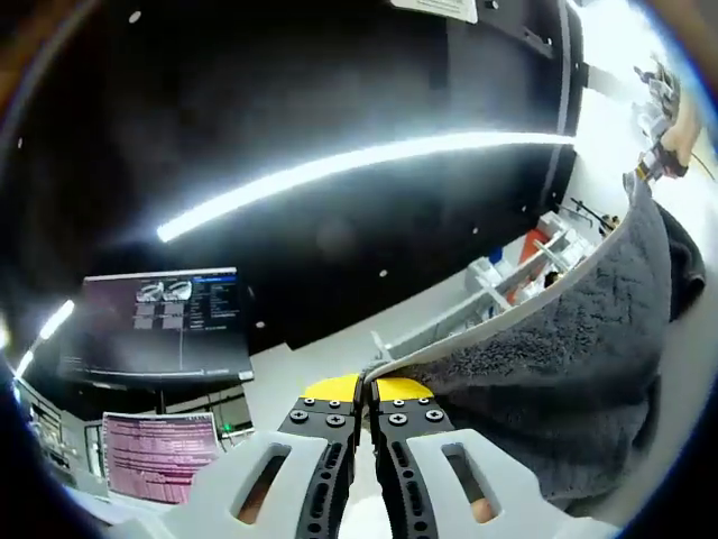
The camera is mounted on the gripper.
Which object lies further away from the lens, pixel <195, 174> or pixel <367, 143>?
pixel <367, 143>

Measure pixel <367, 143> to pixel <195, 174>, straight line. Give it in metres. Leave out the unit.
1.34

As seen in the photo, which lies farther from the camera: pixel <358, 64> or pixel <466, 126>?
pixel <466, 126>

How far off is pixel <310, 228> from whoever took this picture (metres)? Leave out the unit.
2.15

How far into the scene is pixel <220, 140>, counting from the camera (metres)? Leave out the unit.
1.25

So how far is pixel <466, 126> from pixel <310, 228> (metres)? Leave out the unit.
1.89

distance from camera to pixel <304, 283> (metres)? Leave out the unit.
2.47

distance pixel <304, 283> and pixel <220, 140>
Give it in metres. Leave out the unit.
1.64

